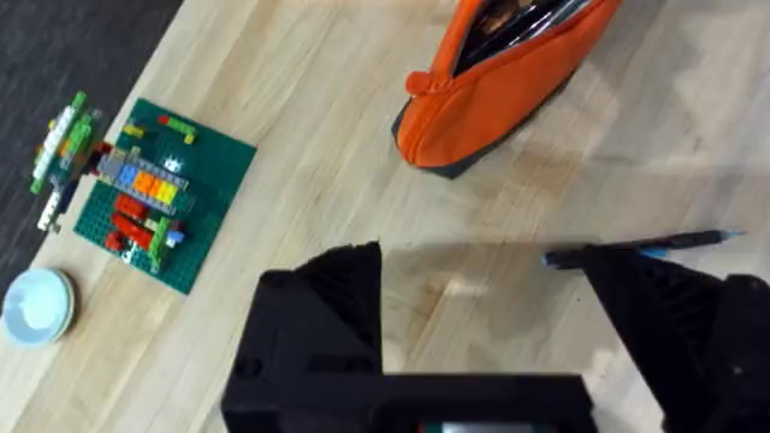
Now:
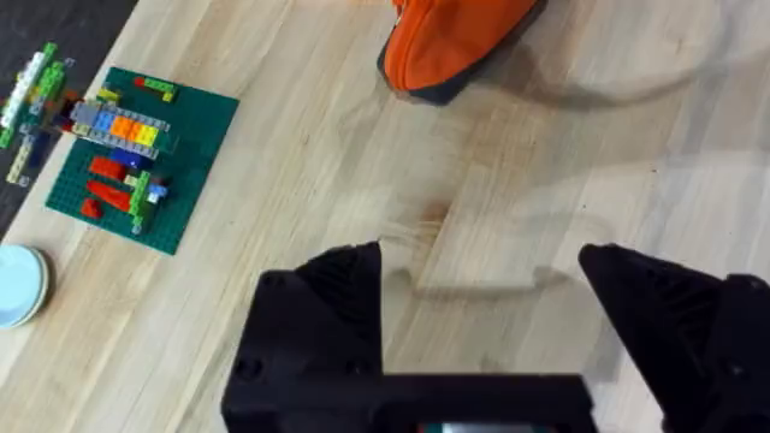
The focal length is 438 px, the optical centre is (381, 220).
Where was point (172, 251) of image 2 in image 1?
[186, 292]
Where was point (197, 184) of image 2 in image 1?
[213, 228]
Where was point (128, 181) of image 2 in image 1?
[148, 224]
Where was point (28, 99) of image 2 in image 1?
[58, 153]
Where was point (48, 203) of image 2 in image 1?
[76, 230]
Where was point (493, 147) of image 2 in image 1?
[498, 226]
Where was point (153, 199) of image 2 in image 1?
[170, 243]
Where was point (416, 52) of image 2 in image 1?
[427, 140]
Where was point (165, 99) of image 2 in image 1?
[186, 141]
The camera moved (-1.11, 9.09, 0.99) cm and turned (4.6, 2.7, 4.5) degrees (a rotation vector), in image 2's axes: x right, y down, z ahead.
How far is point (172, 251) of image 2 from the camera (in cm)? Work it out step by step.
Match in image 1: (186, 292)
Lens distortion: small
Corrected for the turn = (186, 292) rotated by (-4.6, -2.7, -4.5) degrees = (165, 347)
Disparity in y = 347 − 251 = 96 px
Pixels from centre = 347 − 220 = 127 px
Depth = (focal length × move down − pixels from centre × move ahead) ÷ disparity = (438 × 9.09 − 127 × 0.99) ÷ 96 = (3981.42 − 125.73) ÷ 96 = 3855.69 ÷ 96 = 40.2 cm
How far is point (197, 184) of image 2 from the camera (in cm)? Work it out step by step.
Match in image 1: (213, 228)
Lens distortion: small
Corrected for the turn = (213, 228) rotated by (-4.6, -2.7, -4.5) degrees = (190, 278)
Disparity in y = 278 − 184 = 94 px
Pixels from centre = 278 − 220 = 58 px
Depth = (focal length × move down − pixels from centre × move ahead) ÷ disparity = (438 × 9.09 − 58 × 0.99) ÷ 94 = (3981.42 − 57.42) ÷ 94 = 3924 ÷ 94 = 41.7 cm
